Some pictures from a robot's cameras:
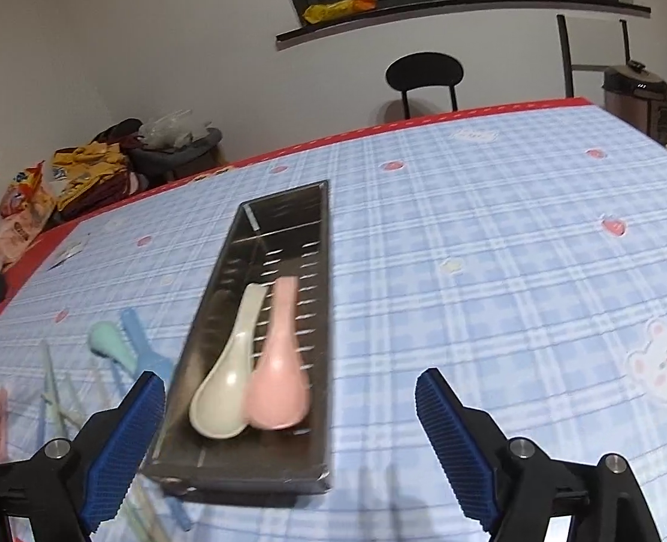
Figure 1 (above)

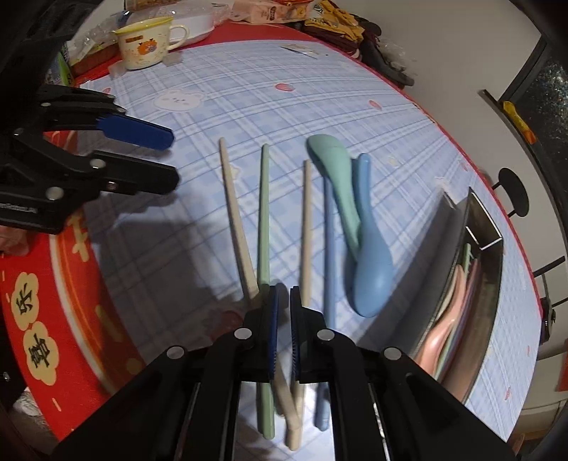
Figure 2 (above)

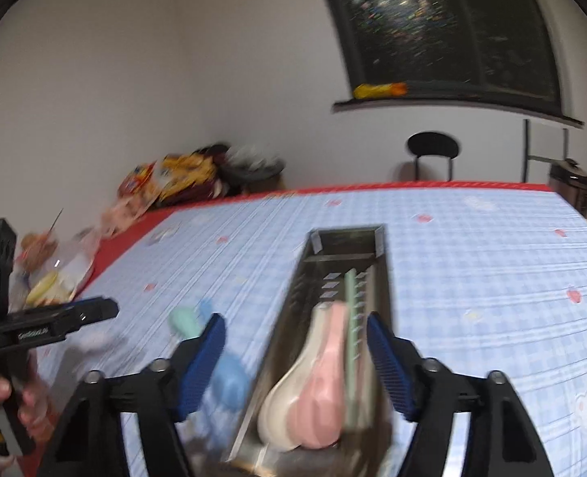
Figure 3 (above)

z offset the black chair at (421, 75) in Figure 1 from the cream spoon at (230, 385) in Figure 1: 76.7 cm.
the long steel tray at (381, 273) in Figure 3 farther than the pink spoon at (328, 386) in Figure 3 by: 6.6 cm.
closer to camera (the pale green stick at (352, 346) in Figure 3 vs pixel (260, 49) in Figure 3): The pale green stick at (352, 346) in Figure 3.
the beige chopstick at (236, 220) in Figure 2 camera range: 15.1 cm.
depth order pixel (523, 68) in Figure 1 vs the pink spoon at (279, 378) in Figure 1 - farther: Pixel (523, 68) in Figure 1.
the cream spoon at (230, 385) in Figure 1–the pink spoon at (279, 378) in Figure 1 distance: 3.2 cm.
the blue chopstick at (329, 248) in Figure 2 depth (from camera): 15.7 cm.
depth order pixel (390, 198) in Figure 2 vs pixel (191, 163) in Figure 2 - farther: Pixel (390, 198) in Figure 2.
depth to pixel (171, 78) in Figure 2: 21.7 cm.
